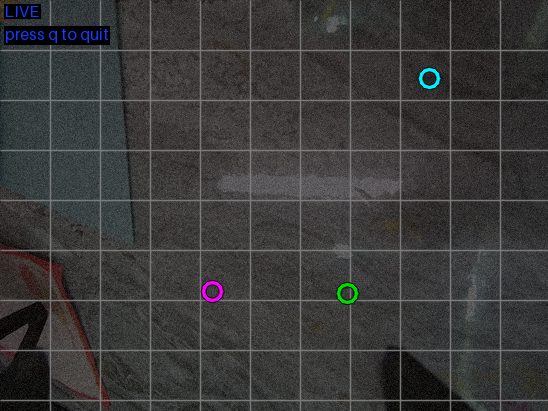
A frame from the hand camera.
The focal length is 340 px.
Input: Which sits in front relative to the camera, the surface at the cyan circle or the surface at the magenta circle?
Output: The surface at the cyan circle.
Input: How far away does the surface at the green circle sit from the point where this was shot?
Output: 5.7 in.
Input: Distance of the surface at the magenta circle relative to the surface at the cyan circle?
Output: 5.0 in.
